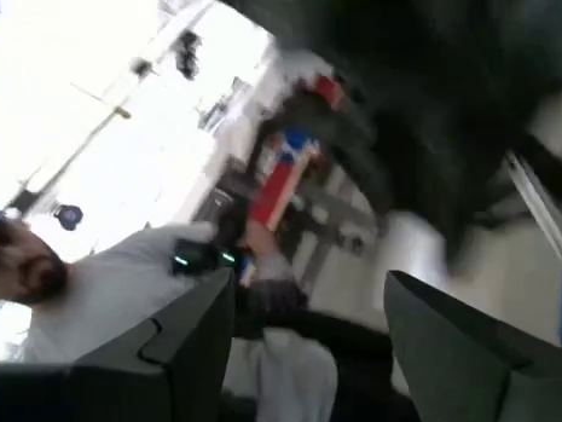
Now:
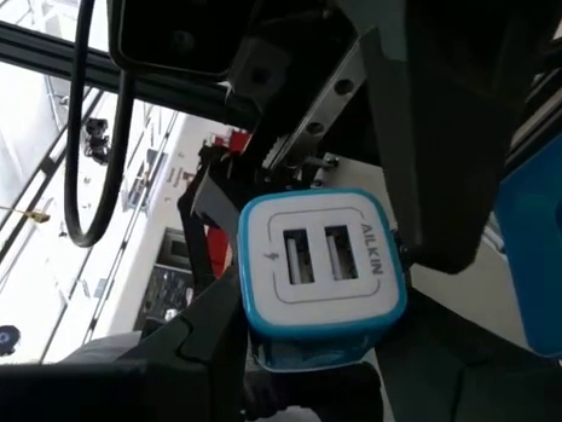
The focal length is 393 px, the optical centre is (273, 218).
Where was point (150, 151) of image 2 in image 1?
[236, 79]
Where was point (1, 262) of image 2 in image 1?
[84, 148]
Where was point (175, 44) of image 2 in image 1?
moved
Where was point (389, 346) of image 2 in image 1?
on the gripper
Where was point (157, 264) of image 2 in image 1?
[217, 188]
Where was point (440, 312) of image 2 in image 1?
on the gripper
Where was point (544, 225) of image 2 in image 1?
out of view
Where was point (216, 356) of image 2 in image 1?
on the gripper
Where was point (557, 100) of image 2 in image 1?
out of view
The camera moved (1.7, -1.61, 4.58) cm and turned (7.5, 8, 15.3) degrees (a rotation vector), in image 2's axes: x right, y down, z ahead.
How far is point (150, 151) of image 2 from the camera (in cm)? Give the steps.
Same point in image 1: (236, 79)
Lens distortion: small
Without the rotation = (236, 79) rotated by (-7.5, -8, -15.3) degrees = (154, 153)
Shift in x = 154 - 150 = 4 px, too small to triangulate
Depth by eye ≈ 446.3 cm
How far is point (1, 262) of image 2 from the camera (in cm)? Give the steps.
Same point in image 1: (84, 148)
Lens distortion: small
Without the rotation = (84, 148) rotated by (-7.5, -8, -15.3) degrees = (7, 260)
Shift in x = 7 - 1 = 6 px, too small to triangulate
Depth by eye ≈ 238.8 cm
